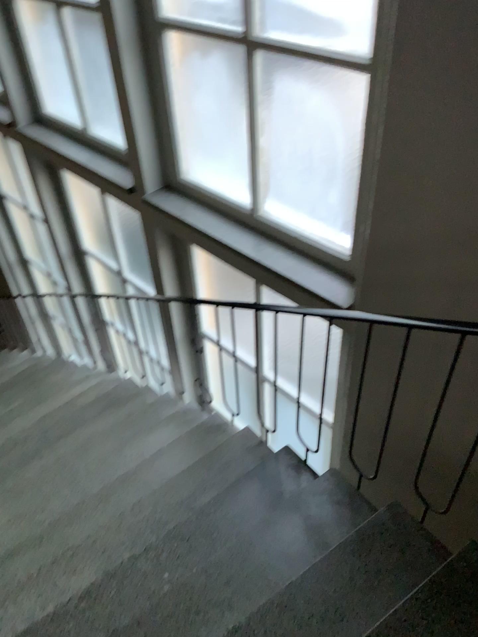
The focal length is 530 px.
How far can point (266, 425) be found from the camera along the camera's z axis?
349 cm

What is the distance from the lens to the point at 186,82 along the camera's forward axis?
2721 mm

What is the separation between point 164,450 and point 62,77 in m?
2.60

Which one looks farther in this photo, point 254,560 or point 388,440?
point 388,440

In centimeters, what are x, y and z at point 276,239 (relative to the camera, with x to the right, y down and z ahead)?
(20, -38, 273)

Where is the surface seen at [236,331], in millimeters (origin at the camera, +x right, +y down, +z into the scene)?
(-10, 131, 3607)

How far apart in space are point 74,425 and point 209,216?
2.00m

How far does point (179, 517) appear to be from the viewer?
2.44m

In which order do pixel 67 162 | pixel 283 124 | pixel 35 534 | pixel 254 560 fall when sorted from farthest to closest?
1. pixel 67 162
2. pixel 35 534
3. pixel 283 124
4. pixel 254 560

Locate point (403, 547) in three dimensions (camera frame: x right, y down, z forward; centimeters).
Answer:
(57, 82, 184)

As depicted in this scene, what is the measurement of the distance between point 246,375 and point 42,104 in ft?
8.59

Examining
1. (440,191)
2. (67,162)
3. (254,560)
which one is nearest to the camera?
(440,191)

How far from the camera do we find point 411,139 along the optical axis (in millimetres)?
1648

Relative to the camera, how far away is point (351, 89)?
2018 mm

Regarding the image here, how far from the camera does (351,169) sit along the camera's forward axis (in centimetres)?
220

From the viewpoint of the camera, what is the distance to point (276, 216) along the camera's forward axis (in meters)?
2.69

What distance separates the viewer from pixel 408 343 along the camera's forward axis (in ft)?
6.72

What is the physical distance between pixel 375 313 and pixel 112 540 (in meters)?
1.58

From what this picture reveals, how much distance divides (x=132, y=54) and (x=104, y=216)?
1.93 m

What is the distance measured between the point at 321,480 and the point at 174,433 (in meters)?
1.17

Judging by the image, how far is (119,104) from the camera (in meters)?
2.87

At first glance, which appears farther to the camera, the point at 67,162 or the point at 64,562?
the point at 67,162

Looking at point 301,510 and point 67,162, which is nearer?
point 301,510
